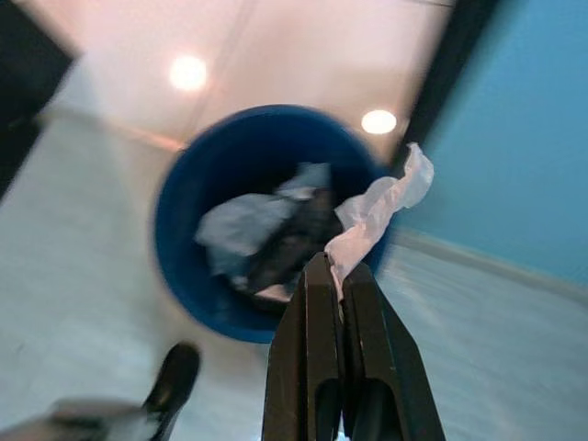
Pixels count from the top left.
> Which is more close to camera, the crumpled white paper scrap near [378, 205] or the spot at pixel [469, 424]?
The crumpled white paper scrap near [378, 205].
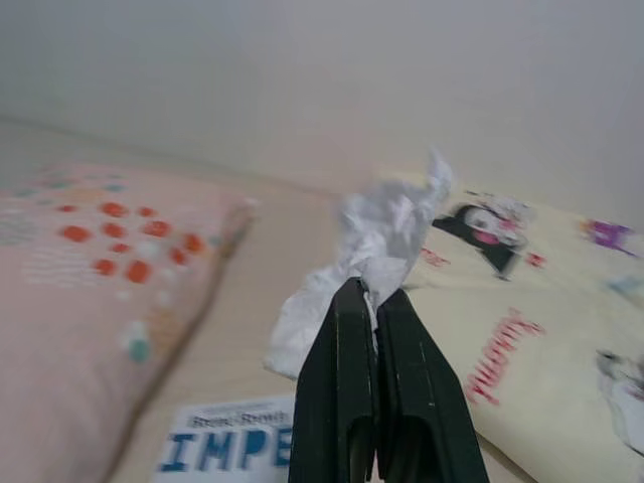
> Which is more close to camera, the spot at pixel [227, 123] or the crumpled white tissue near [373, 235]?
The crumpled white tissue near [373, 235].
